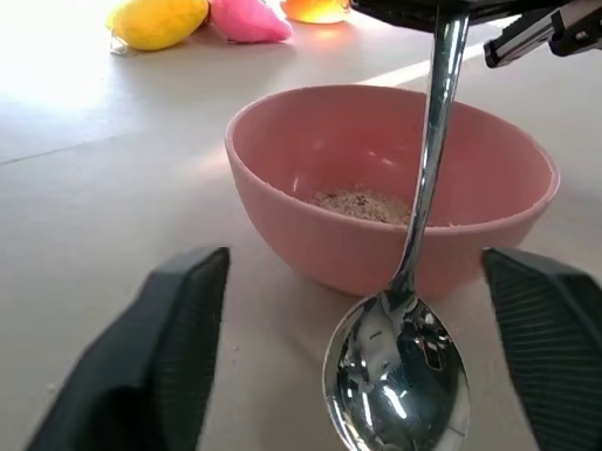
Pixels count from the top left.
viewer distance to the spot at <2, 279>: 203 millimeters
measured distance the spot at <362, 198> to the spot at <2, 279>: 177 millimeters
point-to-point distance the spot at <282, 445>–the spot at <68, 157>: 236 millimeters
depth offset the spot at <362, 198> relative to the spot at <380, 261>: 104 millimeters
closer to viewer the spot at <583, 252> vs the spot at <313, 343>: the spot at <313, 343>
